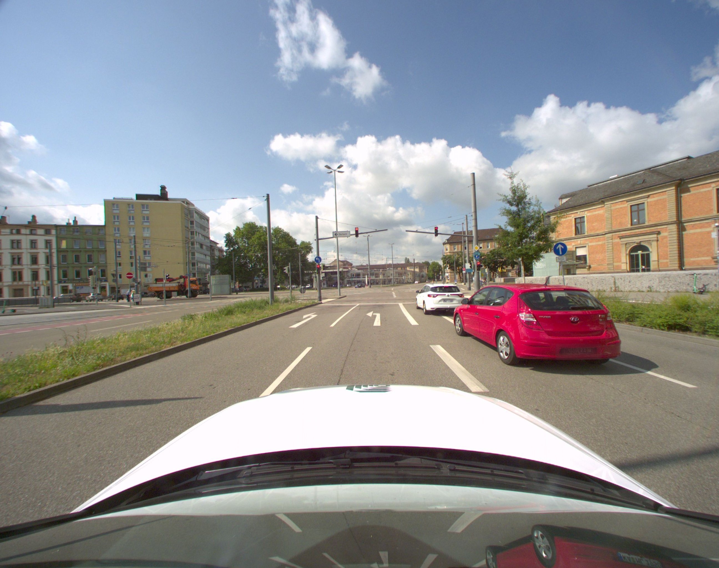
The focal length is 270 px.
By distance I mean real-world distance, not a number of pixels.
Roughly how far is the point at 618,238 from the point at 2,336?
51.0 meters

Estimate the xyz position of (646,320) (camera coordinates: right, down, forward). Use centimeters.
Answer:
(805, 107, 769)

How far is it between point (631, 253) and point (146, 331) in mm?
45867

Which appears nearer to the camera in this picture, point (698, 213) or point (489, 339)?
point (489, 339)

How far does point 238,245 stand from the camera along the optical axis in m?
79.6

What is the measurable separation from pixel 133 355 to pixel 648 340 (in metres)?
11.6

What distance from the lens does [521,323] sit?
455 cm

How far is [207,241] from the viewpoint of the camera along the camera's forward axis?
79778 mm

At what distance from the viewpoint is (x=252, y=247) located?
73.1 m

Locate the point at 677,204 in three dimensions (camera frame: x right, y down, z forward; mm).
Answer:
(33625, -8257, 28917)

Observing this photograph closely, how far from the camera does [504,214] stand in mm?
14658

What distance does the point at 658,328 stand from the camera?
736cm

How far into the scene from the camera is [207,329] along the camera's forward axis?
8.68 metres

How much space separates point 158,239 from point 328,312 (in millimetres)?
69836

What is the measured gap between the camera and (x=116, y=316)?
57.3 ft

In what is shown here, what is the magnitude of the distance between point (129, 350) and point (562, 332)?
28.3 ft

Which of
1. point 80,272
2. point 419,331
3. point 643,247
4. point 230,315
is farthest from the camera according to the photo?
point 80,272

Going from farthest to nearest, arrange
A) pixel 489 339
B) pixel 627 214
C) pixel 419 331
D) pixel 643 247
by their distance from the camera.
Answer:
1. pixel 643 247
2. pixel 627 214
3. pixel 419 331
4. pixel 489 339

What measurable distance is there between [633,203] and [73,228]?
102 meters

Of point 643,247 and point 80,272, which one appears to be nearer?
point 643,247

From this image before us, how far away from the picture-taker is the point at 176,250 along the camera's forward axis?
65.1 meters

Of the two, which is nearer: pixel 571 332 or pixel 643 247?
pixel 571 332

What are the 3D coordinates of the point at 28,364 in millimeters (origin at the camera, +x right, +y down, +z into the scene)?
(-6012, 1451, 4814)
